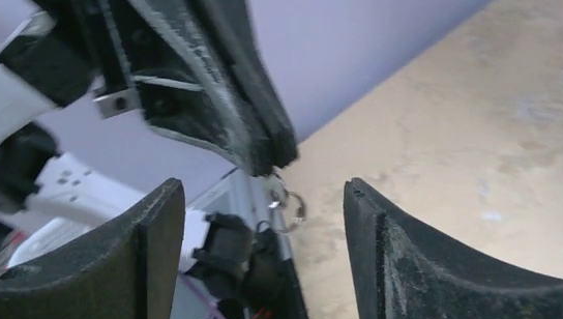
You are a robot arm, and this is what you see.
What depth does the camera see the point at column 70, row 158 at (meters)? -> Around 0.495 meters.
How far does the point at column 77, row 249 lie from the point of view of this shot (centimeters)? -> Around 8.8 centimeters.
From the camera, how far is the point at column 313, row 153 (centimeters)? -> Around 75.5 centimeters.
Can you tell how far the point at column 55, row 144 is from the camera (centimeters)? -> Around 49.0 centimeters.
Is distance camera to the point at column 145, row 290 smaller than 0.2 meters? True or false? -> True.
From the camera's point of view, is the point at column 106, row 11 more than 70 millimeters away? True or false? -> True.
